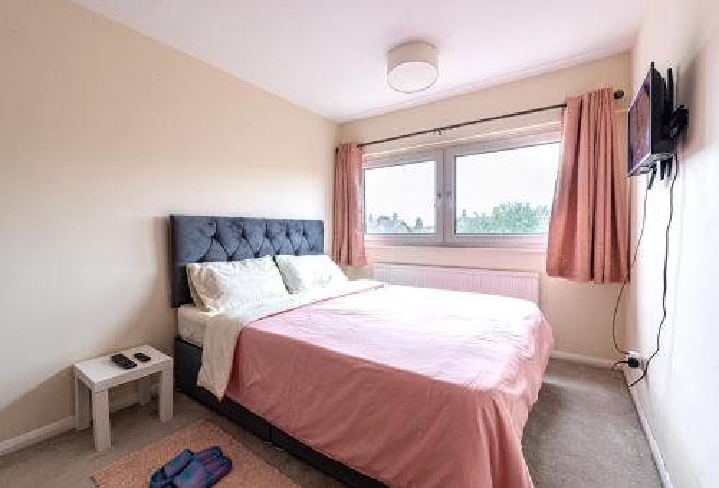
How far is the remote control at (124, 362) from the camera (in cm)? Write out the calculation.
Edge pixels: (112, 354), (133, 368)
Physical span parallel to the image plane ≈ 14.8 cm
Span in the image = √((133 − 112)² + (368 − 354)²) = 25 px
Focal length ≈ 320 px
Distance = focal length × physical span ÷ span in the image = 320 × 14.8 ÷ 25 = 189.4 cm
